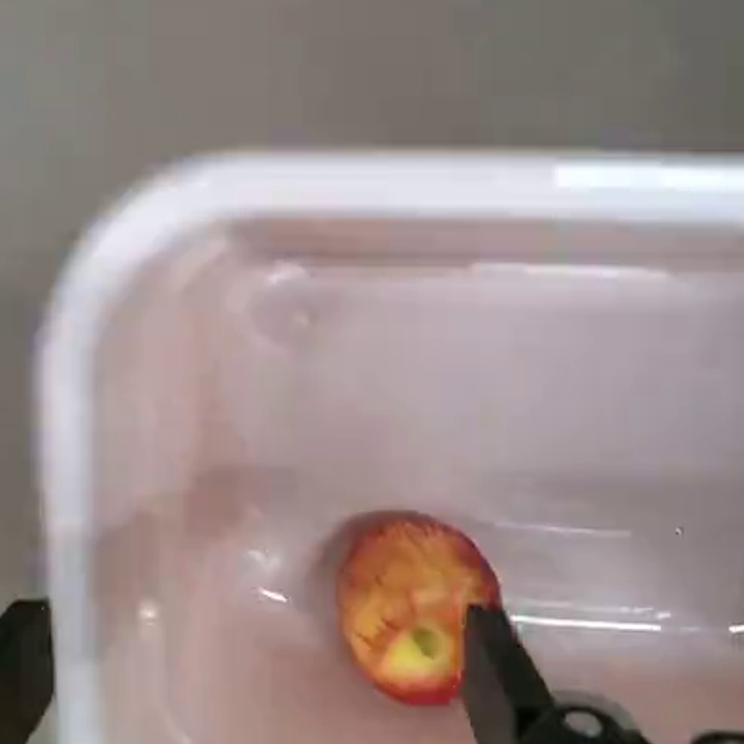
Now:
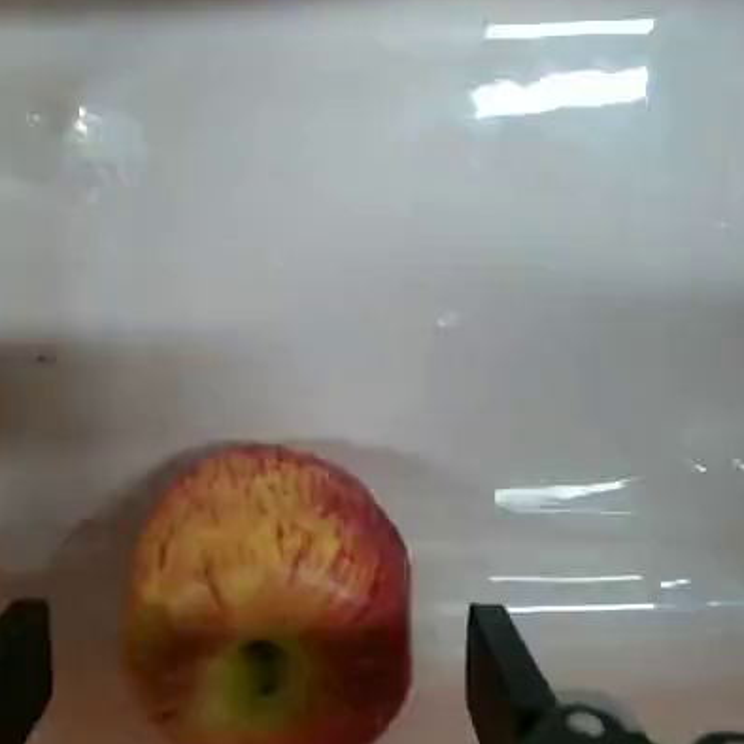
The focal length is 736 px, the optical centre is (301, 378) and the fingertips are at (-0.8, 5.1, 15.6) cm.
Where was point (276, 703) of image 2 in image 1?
[433, 662]
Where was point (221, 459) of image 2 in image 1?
[400, 527]
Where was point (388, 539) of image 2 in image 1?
[487, 573]
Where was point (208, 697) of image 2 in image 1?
[396, 657]
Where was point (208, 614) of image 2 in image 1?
[405, 614]
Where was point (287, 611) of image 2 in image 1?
[440, 613]
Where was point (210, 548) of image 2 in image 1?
[407, 579]
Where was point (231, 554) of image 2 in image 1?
[417, 582]
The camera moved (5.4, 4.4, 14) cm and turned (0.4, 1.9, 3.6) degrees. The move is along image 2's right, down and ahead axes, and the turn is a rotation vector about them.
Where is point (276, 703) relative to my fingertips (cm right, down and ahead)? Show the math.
Match in image 1: (433, 662)
Lens distortion: small
With the camera's turn undone = (433, 662) rotated by (-0.4, -1.9, -3.6) degrees = (426, 658)
Parallax in x = 426 - 276 = 150 px
Pixels from centre = 426 - 301 = 125 px
Depth = (focal length * move right - pixels from centre * move ahead) / parallax = (736 * 5.4 - 125 * 14) / 150 = (3974.4 - 1750) / 150 = 2224.4 / 150 = 14.8 cm
Right of the camera = (x - centre x) * depth / focal length = (276 - 301) * 14.8 / 736 = -0.5 cm
Down from the camera = (y - centre y) * depth / focal length = (703 - 378) * 14.8 / 736 = 6.5 cm
Offset = (right, down, depth) - fingertips = (-0.5, 6.5, 14.8) - (-0.8, 5.1, 15.6) = (0.3, 1.4, -0.8) cm
Is that point where the fingertips would close? maybe
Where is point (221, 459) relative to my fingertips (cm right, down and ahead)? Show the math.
Match in image 1: (400, 527)
Lens distortion: small
With the camera's turn undone = (400, 527) rotated by (-0.4, -1.9, -3.6) degrees = (385, 526)
Parallax in x = 385 - 221 = 164 px
Pixels from centre = 385 - 301 = 84 px
Depth = (focal length * move right - pixels from centre * move ahead) / parallax = (736 * 5.4 - 84 * 14) / 164 = (3974.4 - 1176) / 164 = 2798.4 / 164 = 17.1 cm
Right of the camera = (x - centre x) * depth / focal length = (221 - 301) * 17.1 / 736 = -1.9 cm
Down from the camera = (y - centre y) * depth / focal length = (459 - 378) * 17.1 / 736 = 1.9 cm
Offset = (right, down, depth) - fingertips = (-1.9, 1.9, 17.1) - (-0.8, 5.1, 15.6) = (-1.1, -3.2, 1.5) cm
Is that point where the fingertips would close? no
